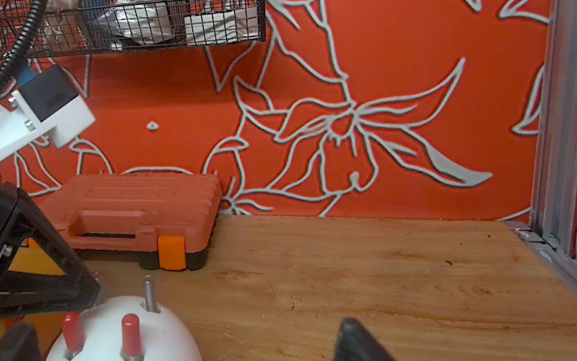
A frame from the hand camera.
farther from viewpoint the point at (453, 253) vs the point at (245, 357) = the point at (453, 253)
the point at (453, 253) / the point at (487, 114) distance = 23.8 cm
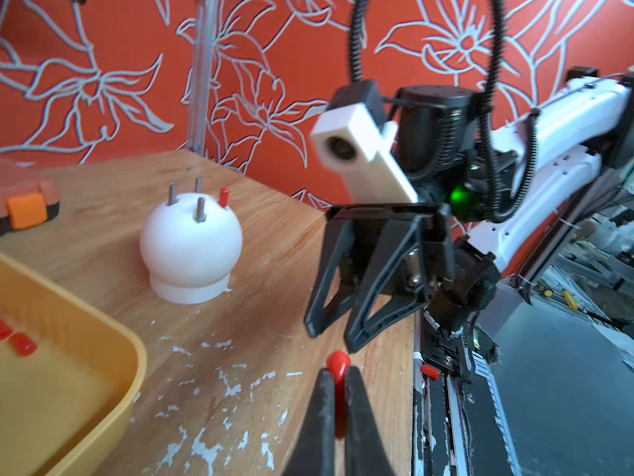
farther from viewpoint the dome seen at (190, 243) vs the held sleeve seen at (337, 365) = the dome
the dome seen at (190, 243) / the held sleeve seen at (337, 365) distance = 28.1 cm
